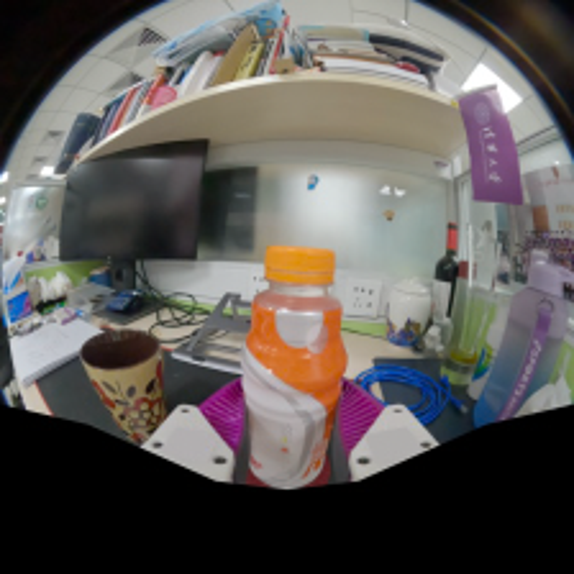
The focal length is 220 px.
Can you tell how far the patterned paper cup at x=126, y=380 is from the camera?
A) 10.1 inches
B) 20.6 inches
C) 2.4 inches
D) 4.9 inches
D)

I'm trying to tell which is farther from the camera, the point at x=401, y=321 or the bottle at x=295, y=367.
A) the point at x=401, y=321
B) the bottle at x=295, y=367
A)

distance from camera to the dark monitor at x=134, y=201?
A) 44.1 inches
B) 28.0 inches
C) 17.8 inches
C)

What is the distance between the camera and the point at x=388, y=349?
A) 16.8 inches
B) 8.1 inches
A)

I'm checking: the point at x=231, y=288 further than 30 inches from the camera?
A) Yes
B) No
B)

